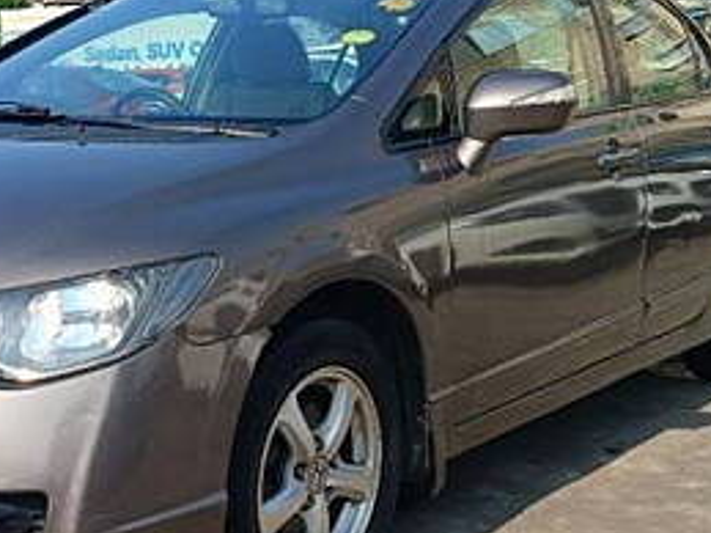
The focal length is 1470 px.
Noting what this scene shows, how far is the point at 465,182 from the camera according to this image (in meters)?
3.74

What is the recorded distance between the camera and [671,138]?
492cm

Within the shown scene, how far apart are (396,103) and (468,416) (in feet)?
2.70

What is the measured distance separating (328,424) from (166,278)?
2.10 ft

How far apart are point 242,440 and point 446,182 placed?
99cm

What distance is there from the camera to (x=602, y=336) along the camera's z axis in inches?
177

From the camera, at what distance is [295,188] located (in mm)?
3236

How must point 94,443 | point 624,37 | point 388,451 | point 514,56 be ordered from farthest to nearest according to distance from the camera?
1. point 624,37
2. point 514,56
3. point 388,451
4. point 94,443

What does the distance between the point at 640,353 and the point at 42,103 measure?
6.83 ft

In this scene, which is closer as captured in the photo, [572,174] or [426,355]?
[426,355]

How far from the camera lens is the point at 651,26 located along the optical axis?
5.18 meters

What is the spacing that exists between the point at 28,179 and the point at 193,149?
0.39 metres

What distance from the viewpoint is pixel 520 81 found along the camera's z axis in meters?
3.73

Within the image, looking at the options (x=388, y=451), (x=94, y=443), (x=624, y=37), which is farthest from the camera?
(x=624, y=37)

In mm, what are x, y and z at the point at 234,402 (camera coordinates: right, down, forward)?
(-241, 271, 2927)

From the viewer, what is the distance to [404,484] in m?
3.74

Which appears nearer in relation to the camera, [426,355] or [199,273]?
[199,273]

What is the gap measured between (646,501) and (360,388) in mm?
1313

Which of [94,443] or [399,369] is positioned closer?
[94,443]

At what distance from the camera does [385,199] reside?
3.45 metres

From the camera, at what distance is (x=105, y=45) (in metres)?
4.28

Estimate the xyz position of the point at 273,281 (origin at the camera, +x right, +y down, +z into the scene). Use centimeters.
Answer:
(-17, 3, 304)

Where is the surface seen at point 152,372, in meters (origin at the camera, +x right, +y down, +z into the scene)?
(-0.38, 0.20, 2.76)
